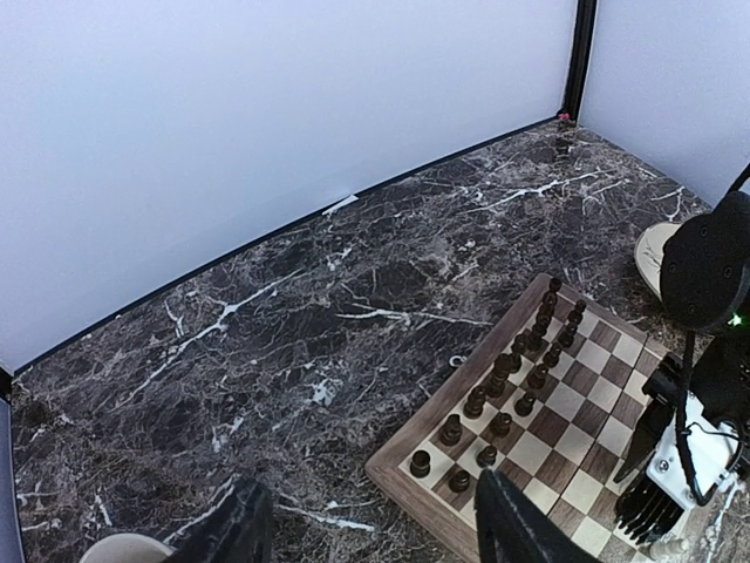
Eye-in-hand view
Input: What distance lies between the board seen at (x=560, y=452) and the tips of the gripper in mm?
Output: 272mm.
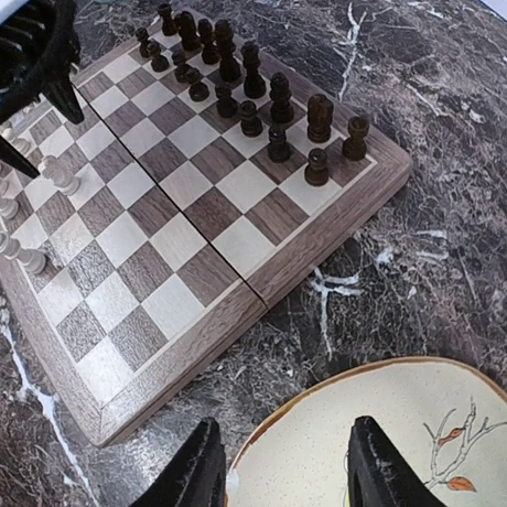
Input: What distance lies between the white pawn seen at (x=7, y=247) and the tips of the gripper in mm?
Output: 209mm.
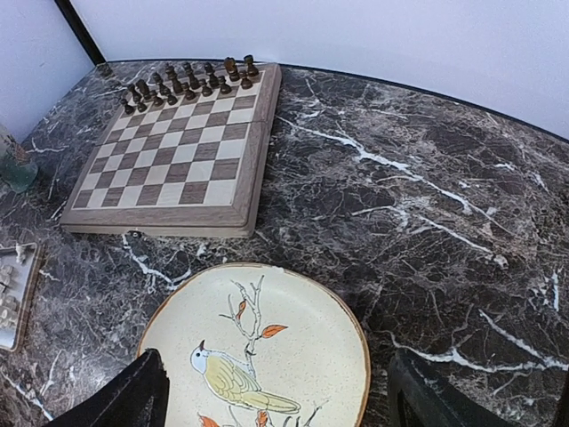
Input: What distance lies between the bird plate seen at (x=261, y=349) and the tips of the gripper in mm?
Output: 155mm.
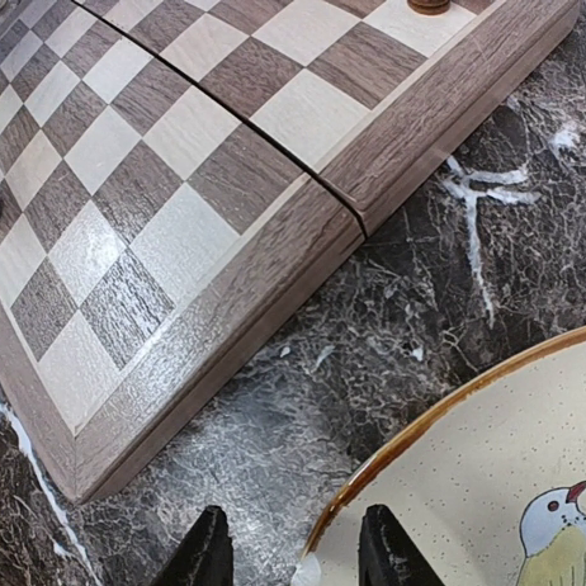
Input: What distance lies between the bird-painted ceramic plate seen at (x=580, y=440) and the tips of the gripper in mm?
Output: 87mm.
